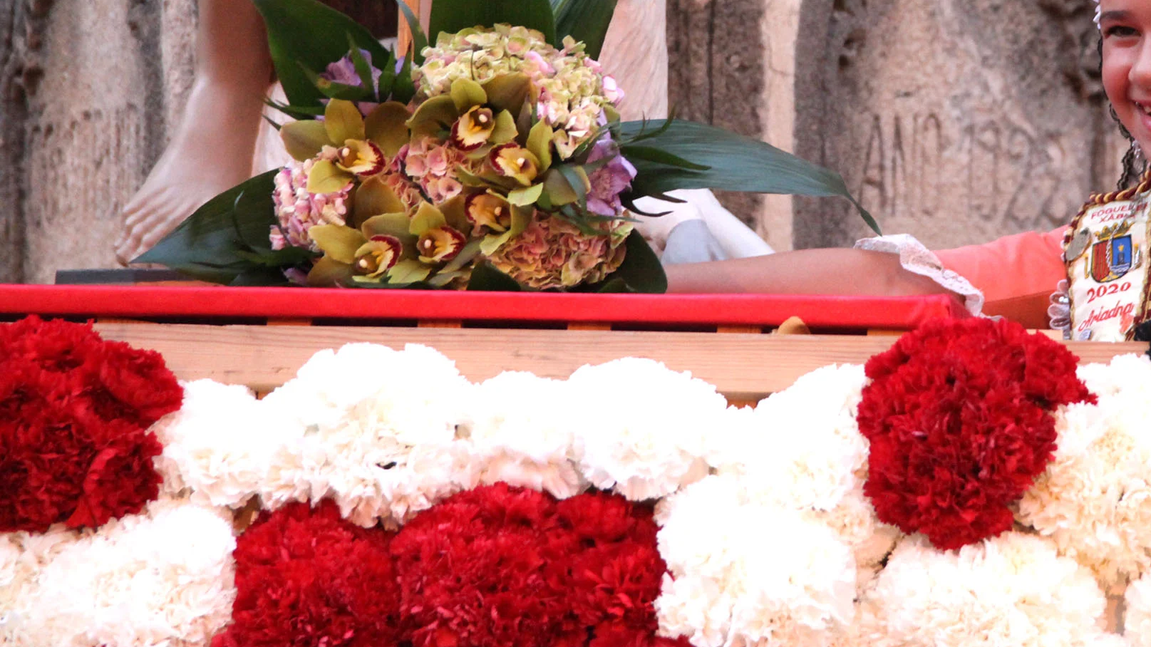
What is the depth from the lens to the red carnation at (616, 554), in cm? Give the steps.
Edge pixels: (589, 492), (589, 633)
Physical size across the view ≈ 8.6 cm
Size in the image = 633 − 492 = 141 px
Focal length ≈ 11120 px
Depth = focal length × physical size ÷ size in the image = 11120 × 8.6 ÷ 141 = 678.2 cm
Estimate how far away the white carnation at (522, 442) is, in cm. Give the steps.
Edge pixels: (529, 372), (529, 488)
Physical size across the view ≈ 7.1 cm
Size in the image = 488 − 372 = 116 px
Depth = focal length × physical size ÷ size in the image = 11120 × 7.1 ÷ 116 = 680.6 cm
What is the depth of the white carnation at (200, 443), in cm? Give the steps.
Edge pixels: (211, 379), (211, 503)
Physical size across the view ≈ 7.6 cm
Size in the image = 503 − 379 = 124 px
Depth = focal length × physical size ÷ size in the image = 11120 × 7.6 ÷ 124 = 681.5 cm
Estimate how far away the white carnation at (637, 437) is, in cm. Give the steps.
Edge pixels: (571, 410), (725, 410)
Physical size across the view ≈ 9.5 cm
Size in the image = 725 − 571 = 154 px
Depth = focal length × physical size ÷ size in the image = 11120 × 9.5 ÷ 154 = 686.0 cm
